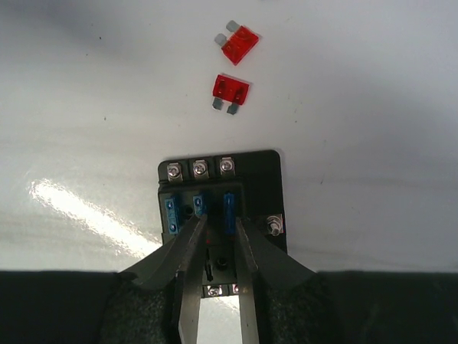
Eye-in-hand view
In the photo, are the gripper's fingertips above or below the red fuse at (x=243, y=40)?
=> below
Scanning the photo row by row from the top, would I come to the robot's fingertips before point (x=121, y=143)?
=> no
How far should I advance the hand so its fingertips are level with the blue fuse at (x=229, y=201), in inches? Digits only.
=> 0.5
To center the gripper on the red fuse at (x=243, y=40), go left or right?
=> right
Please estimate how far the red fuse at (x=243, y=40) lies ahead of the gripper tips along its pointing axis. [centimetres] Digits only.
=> 8.5
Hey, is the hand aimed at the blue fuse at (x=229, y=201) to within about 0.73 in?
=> yes
